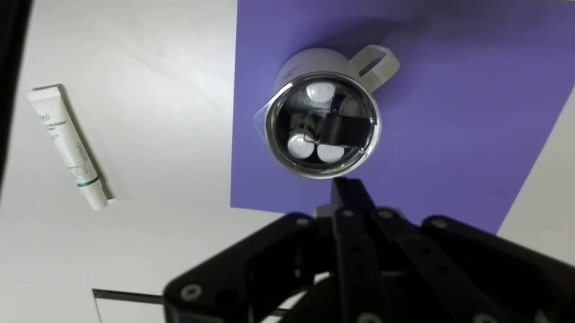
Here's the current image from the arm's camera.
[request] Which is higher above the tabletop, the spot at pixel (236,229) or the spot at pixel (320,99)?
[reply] spot at pixel (320,99)
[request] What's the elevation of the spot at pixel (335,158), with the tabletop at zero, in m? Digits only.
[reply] 0.092
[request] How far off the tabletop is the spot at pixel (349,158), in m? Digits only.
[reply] 0.096
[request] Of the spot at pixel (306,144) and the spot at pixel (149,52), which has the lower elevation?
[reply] spot at pixel (149,52)
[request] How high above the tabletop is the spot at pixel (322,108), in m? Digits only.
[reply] 0.090
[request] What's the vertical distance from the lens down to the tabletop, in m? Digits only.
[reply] 0.327
